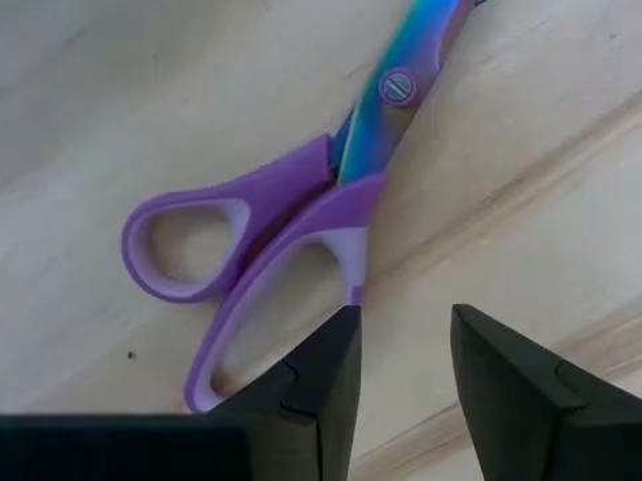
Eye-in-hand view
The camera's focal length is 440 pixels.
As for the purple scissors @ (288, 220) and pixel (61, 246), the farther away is pixel (61, 246).
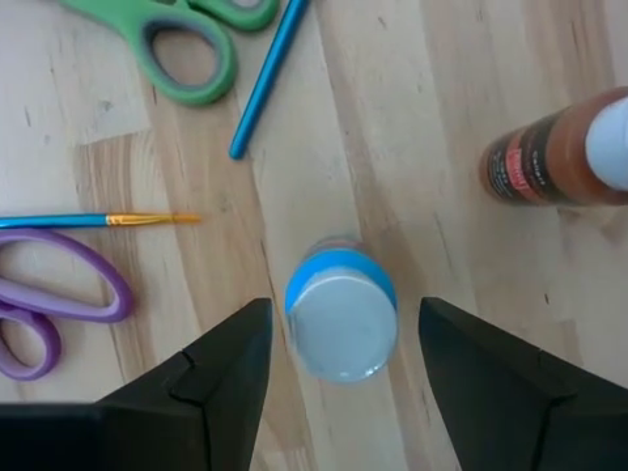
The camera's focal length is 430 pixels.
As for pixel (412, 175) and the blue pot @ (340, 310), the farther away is pixel (412, 175).
